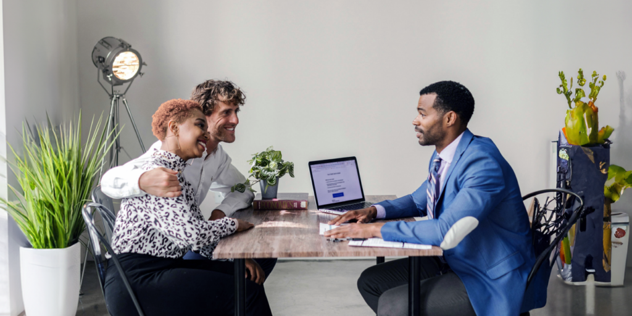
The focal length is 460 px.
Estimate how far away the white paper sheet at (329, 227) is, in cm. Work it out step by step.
Edges: (320, 222), (347, 224)
Actual size ≈ 11.3 cm
Size in the image = √((347 − 320)² + (224 − 222)²) = 27 px
Distance = focal length × actual size ÷ size in the image = 460 × 11.3 ÷ 27 = 192.5 cm
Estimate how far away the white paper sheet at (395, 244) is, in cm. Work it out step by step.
Edges: (348, 241), (432, 246)
Actual size ≈ 28.6 cm
Size in the image = √((432 − 348)² + (246 − 241)²) = 84 px
Distance = focal length × actual size ÷ size in the image = 460 × 28.6 ÷ 84 = 156.6 cm
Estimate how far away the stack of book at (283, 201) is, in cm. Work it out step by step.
Edges: (252, 202), (308, 201)
Actual size ≈ 28.1 cm
Size in the image = √((308 − 252)² + (202 − 201)²) = 56 px
Distance = focal length × actual size ÷ size in the image = 460 × 28.1 ÷ 56 = 230.8 cm
